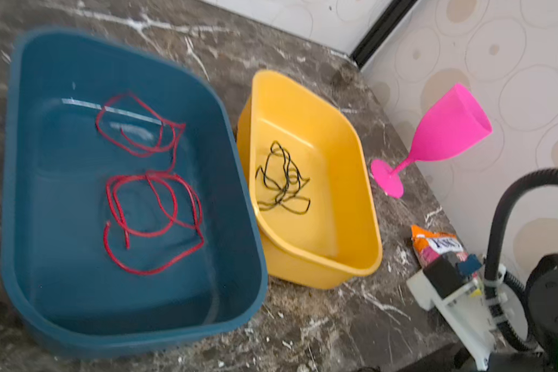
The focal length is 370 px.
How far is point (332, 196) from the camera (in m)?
0.48
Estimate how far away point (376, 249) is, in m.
0.39
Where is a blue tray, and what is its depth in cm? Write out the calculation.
Position in the image: (94, 311)
Opposite edges: (3, 191), (247, 197)
Size in pixels = √((247 − 3)² + (197 − 191)²) = 244 px
True size ≈ 16.3 cm
Depth = focal length × true size / size in pixels = 370 × 16.3 / 244 = 24.7 cm
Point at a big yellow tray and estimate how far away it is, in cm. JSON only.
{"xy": [323, 140], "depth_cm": 51.0}
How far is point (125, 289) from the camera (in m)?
0.28
